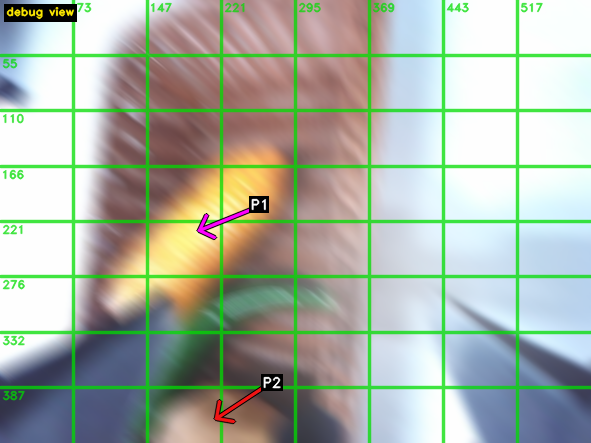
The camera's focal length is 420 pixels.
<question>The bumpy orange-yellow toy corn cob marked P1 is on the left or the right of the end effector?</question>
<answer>left</answer>
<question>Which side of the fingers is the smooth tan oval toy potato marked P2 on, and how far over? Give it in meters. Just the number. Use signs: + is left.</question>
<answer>+0.013</answer>
